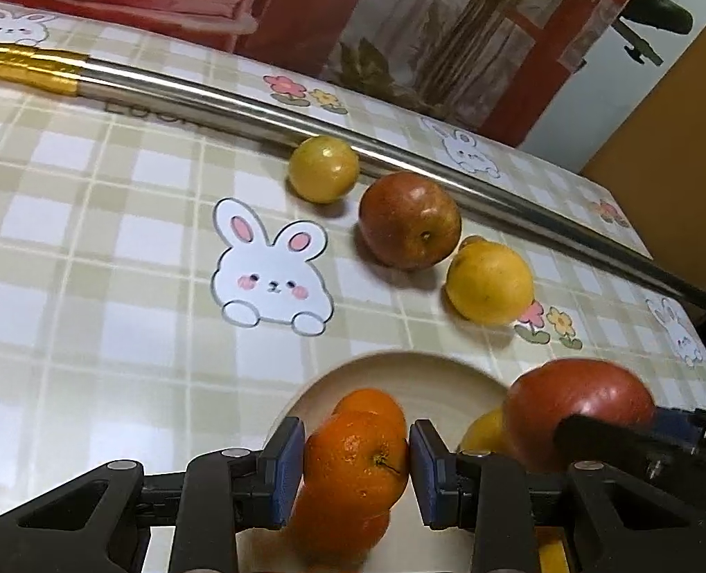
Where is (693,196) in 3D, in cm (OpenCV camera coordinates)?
(47.2, -12.9, 60.1)

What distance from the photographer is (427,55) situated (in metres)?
0.658

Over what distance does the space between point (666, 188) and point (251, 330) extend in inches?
25.20

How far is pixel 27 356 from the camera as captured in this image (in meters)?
0.181

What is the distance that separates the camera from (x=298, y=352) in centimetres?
25.0

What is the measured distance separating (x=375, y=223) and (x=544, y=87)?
0.593m

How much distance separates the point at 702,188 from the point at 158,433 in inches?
28.18

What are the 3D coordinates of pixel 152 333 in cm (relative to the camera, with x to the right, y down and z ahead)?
(-9.0, 2.0, 21.9)

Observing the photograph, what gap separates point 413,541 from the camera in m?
0.206

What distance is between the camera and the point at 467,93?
2.365 feet

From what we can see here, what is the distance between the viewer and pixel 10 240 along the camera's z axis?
0.208 meters

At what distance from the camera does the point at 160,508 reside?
87 mm

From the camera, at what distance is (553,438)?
0.180 metres

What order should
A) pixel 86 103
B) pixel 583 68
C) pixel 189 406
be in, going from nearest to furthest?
pixel 189 406, pixel 86 103, pixel 583 68

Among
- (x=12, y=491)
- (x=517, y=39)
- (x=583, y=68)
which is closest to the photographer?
(x=12, y=491)

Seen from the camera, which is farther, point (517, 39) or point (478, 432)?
point (517, 39)

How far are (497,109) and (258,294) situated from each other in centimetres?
62.9

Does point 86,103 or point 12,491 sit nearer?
point 12,491

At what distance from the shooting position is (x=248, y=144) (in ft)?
1.116

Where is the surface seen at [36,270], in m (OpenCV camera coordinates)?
(-0.146, -0.008, 0.207)

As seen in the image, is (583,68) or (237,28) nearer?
(237,28)

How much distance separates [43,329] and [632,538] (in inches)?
8.57

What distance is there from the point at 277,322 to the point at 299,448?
0.131m
